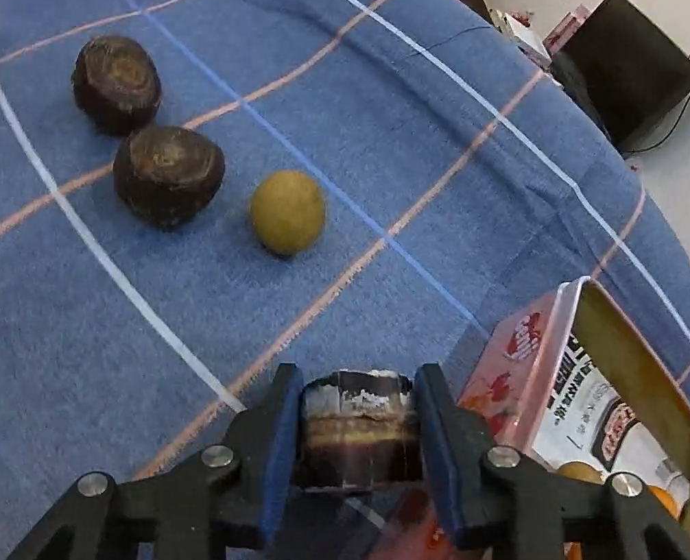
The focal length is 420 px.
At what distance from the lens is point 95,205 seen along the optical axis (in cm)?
12.5

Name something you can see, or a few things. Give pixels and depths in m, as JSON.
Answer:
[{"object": "small yellow fruit", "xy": [287, 212], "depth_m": 0.136}, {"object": "pink tin box", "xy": [516, 351], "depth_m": 0.143}]

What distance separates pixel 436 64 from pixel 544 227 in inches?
3.88

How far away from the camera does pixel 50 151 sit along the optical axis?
12.4 centimetres

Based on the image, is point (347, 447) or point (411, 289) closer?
point (347, 447)

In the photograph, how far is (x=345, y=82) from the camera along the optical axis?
194mm

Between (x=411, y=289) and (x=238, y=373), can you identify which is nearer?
(x=238, y=373)

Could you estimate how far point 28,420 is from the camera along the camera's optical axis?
87 millimetres

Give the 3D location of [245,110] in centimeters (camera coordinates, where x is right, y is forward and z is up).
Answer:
(-4.5, 17.4, 7.6)

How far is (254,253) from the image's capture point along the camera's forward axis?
0.474 feet

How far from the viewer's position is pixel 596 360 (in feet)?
0.570

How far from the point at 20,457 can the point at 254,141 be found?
0.482ft

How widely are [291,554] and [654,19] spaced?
2.140m

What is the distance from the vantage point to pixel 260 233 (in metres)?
0.140

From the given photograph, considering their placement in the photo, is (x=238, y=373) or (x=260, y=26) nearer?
(x=238, y=373)

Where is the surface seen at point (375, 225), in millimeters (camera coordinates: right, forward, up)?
(13, 175, 23)

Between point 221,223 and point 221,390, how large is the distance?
5.9cm

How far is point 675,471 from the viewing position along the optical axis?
0.585ft
